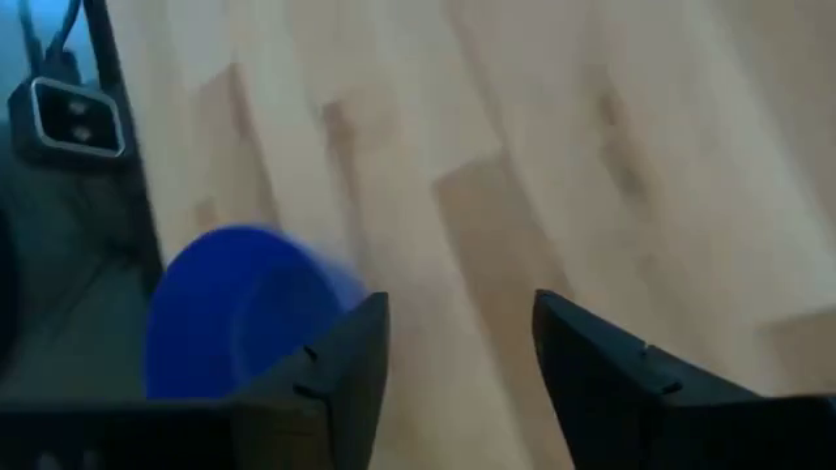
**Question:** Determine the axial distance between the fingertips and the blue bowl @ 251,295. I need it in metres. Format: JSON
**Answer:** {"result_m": 0.109}

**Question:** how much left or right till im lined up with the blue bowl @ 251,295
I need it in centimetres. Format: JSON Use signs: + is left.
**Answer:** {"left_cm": 10.6}

